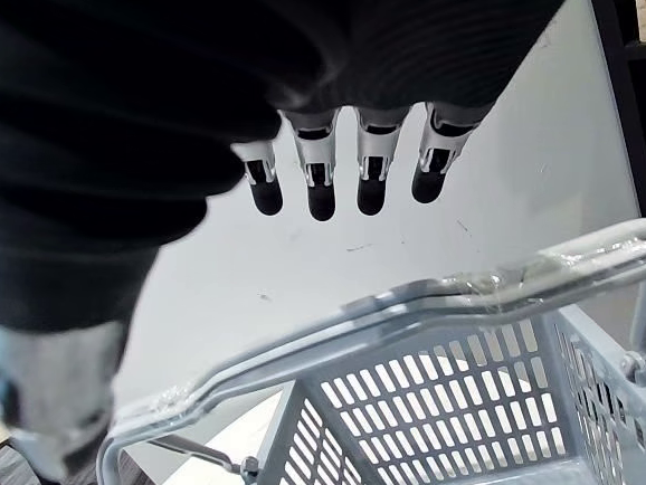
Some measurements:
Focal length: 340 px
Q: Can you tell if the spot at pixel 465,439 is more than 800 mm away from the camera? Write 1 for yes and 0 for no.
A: 0
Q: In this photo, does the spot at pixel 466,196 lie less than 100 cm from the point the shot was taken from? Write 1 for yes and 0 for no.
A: 1
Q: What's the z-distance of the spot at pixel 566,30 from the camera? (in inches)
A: roughly 19.6 in
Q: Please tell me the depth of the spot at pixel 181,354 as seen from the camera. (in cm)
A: roughly 66.8 cm
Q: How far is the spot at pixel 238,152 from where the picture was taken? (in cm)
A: roughly 12.7 cm
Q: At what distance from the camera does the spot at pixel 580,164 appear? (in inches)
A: roughly 21.5 in
